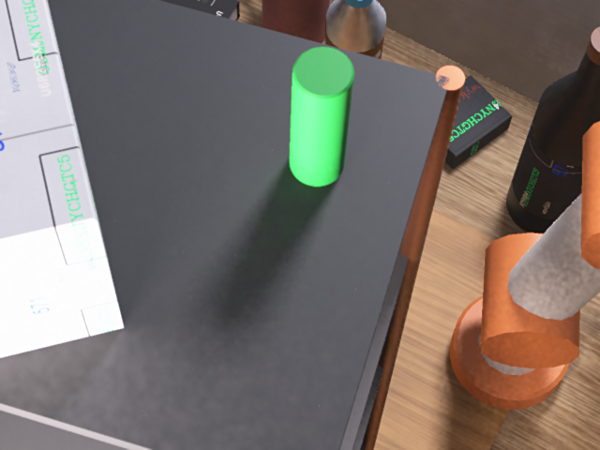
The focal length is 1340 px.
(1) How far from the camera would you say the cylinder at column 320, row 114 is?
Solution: 20.6 inches
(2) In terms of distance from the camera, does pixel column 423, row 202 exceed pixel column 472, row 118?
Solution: no
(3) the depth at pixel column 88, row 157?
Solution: 22.8 inches
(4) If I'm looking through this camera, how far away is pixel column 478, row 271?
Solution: 53.5 inches
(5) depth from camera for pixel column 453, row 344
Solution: 50.8 inches
